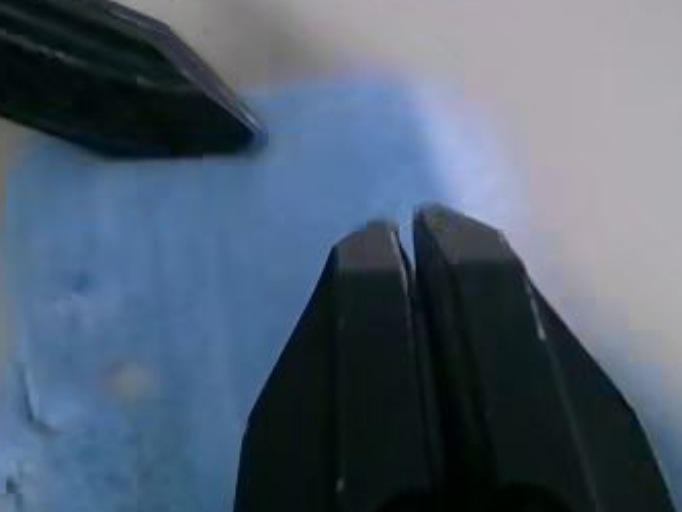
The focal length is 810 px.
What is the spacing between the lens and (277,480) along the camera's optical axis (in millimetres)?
63

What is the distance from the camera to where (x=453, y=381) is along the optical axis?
68 mm

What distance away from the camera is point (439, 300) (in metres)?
0.07

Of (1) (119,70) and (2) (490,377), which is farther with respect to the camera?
(1) (119,70)

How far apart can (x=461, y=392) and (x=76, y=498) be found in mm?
74

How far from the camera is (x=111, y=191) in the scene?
158 mm

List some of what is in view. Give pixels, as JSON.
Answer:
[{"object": "towel", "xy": [152, 386]}]

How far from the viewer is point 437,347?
73 millimetres

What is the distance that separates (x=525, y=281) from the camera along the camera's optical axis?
76mm

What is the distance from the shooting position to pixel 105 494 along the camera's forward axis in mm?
118

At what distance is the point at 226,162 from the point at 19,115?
41 mm

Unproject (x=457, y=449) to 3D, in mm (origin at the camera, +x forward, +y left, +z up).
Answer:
(66, -9, -15)

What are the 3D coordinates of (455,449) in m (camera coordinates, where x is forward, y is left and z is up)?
(0.066, -0.009, -0.015)

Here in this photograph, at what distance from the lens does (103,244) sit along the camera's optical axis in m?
0.15

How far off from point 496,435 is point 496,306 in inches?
0.55

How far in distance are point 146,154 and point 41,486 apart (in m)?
0.07
